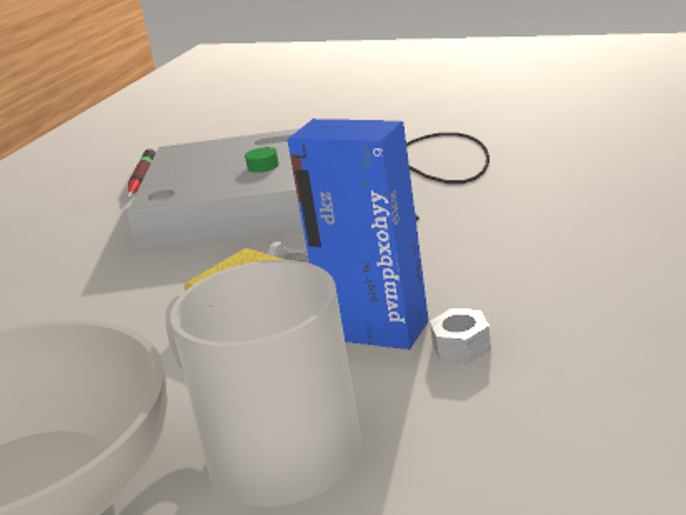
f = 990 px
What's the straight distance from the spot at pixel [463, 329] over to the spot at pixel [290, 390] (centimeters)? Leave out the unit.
17
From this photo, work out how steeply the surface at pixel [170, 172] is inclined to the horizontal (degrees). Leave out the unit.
0
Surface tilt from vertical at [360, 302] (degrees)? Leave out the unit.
0
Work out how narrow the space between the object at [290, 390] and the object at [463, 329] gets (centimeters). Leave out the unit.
7
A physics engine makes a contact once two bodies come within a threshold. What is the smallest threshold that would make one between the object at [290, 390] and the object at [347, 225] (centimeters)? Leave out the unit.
6
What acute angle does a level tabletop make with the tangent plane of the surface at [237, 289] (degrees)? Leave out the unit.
90
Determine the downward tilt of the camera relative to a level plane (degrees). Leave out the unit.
27
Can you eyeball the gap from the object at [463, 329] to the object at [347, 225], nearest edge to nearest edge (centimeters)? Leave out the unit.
1
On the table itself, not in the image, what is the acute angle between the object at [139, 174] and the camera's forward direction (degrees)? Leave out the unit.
5
